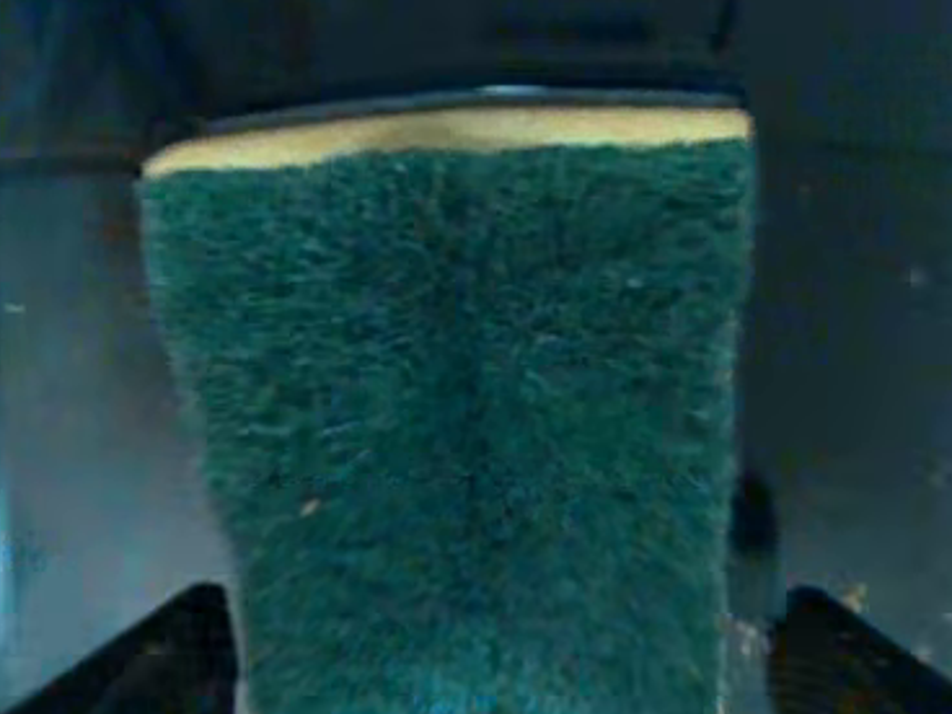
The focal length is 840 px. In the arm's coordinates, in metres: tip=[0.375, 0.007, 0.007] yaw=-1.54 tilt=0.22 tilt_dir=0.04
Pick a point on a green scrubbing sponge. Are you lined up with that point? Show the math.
Green scrubbing sponge: at (456, 464)
Where the gripper would land: (496, 632)
Gap right in the picture: about -0.003 m
Gap up in the picture: about 0.024 m
Picture right, in the arm's axes = (cos(yaw), sin(yaw)) = (cos(-1.54), sin(-1.54)) = (0.031, -1.000)
Picture up, in the arm's axes = (-sin(yaw), cos(yaw)) = (1.000, 0.031)
Move = gap right * picture right + gap up * picture up = -0.003 * (0.031, -1.000) + 0.024 * (1.000, 0.031) = (0.024, 0.004) m
Goal = tip + move = (0.375, 0.007) + (0.024, 0.004) = (0.399, 0.011) m
Distance to move = sqrt(0.024^2 + 0.004^2) = 0.024 m
Lined up (within 0.02 m)? 0.024 >= 0.02, so no
